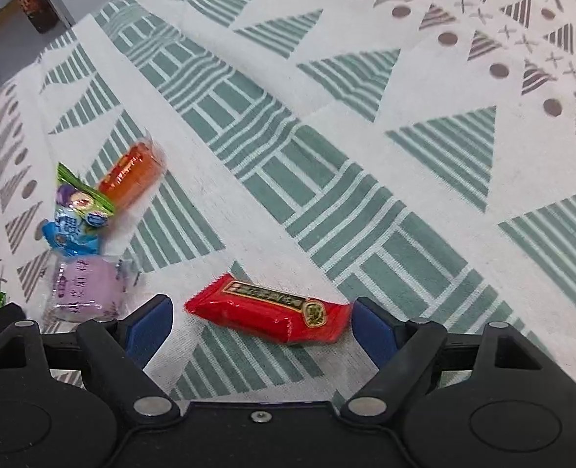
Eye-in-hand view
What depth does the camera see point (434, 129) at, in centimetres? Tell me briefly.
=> Close to 20.0 cm.
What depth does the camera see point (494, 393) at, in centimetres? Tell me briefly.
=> Close to 5.7 cm.
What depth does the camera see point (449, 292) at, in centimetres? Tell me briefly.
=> Close to 16.1 cm.
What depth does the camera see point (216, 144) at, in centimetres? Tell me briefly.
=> Close to 23.0 cm.
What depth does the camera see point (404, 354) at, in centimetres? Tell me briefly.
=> Close to 7.8 cm.
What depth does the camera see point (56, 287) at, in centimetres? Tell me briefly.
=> Close to 17.5 cm.
